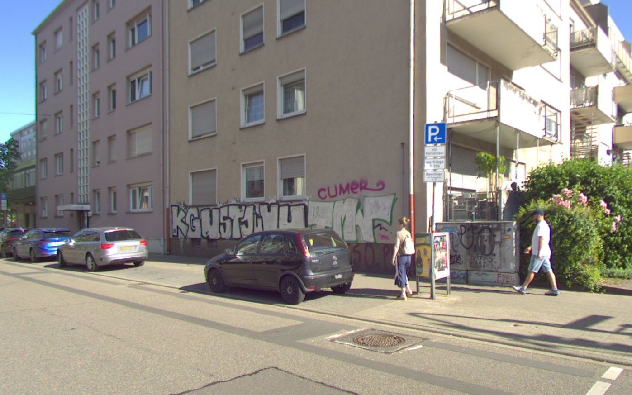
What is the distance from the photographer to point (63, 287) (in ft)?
39.5

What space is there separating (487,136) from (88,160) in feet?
78.3

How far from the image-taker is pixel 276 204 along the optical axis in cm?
1573

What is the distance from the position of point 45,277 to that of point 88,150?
15224 mm

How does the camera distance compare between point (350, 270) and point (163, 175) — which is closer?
point (350, 270)

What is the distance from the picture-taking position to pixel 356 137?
1326 centimetres

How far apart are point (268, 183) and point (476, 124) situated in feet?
24.0

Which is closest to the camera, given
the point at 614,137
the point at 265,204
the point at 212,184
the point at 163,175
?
the point at 265,204

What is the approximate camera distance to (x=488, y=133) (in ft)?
43.0

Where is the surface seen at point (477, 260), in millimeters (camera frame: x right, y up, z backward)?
(3731, -1412, -10177)

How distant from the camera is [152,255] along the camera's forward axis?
21.6 metres

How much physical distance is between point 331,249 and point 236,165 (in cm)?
906

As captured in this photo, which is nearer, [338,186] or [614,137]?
[338,186]

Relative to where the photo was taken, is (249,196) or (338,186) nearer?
(338,186)

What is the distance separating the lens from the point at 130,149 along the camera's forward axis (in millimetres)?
24203

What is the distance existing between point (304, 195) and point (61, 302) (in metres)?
7.71

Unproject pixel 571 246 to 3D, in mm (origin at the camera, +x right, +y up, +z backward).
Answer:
(5248, -973, -9026)

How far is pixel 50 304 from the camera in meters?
9.18

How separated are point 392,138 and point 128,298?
25.0ft

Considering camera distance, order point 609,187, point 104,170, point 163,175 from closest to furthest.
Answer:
1. point 609,187
2. point 163,175
3. point 104,170

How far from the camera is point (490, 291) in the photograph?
9.27 meters

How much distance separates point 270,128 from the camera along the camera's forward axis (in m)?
16.0

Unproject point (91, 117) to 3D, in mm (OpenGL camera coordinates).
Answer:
(-13240, 4544, -27514)
